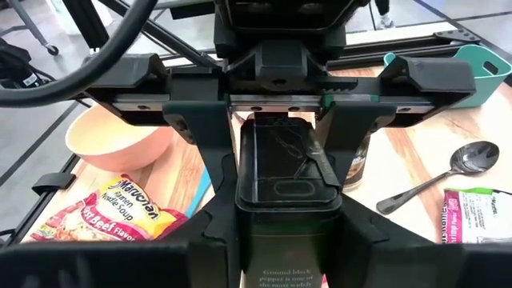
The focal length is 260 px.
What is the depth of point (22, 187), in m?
1.65
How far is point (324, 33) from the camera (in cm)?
11.4
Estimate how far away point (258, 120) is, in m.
0.11
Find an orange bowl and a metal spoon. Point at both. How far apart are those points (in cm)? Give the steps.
Orange bowl: at (132, 149), depth ≈ 33.0 cm
Metal spoon: at (474, 159), depth ≈ 30.6 cm
Difference in the image plane ≈ 41.6 cm
Depth difference = 33.0 - 30.6 = 2.4 cm
Straight-line distance = sqrt(difference in the image plane^2 + depth difference^2) = sqrt(41.6^2 + 2.4^2) = 41.7 cm
